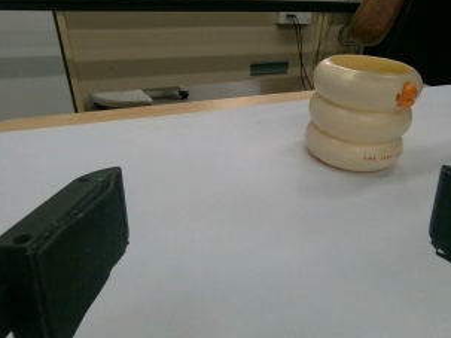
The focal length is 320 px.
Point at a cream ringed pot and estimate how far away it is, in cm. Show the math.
Pixel: (357, 125)
Edge pixels: (309, 113), (406, 128)
Span in pixels = √((406 − 309)² + (128 − 113)²) = 98 px
Real span ≈ 9.3 cm
Distance = focal length × real span ÷ span in pixels = 320 × 9.3 ÷ 98 = 30.4 cm
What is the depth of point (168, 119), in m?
0.418
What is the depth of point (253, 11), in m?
1.133
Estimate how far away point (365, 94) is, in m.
0.284
